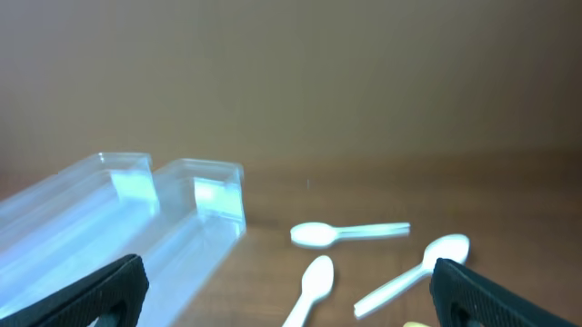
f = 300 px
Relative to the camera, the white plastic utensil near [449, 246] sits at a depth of 14.2 inches.
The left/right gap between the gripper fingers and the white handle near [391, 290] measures 4.5 inches to the right.
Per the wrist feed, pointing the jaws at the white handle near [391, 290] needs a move down.
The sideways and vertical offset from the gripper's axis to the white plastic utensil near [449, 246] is 7.8 inches to the right and 6.8 inches down.
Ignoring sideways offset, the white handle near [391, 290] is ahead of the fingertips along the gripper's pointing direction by 6.6 inches.
